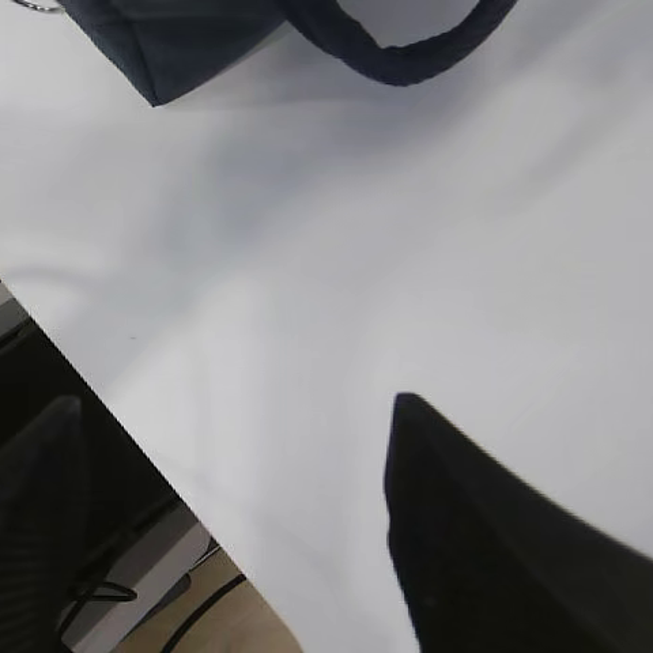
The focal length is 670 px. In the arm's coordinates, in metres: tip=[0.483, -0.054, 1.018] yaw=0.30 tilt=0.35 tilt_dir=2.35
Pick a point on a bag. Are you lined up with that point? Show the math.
Bag: at (208, 40)
Going straight down, the gripper lands at: (297, 295)
Error right in the picture ≈ -0.033 m
Error up in the picture ≈ 0.114 m
Picture right, in the arm's axes = (cos(yaw), sin(yaw)) = (cos(0.30), sin(0.30)) = (0.955, 0.296)
Picture up, in the arm's axes = (-sin(yaw), cos(yaw)) = (-0.296, 0.955)
Move = error right × picture right + error up × picture up = -0.033 × (0.955, 0.296) + 0.114 × (-0.296, 0.955) = (-0.065, 0.099) m
Target = tip + move = (0.483, -0.054) + (-0.065, 0.099) = (0.418, 0.045) m
Distance to move = √((-0.065)² + 0.099²) = 0.118 m
Lined up (within 0.02 m)? 0.118 ≥ 0.02, so no
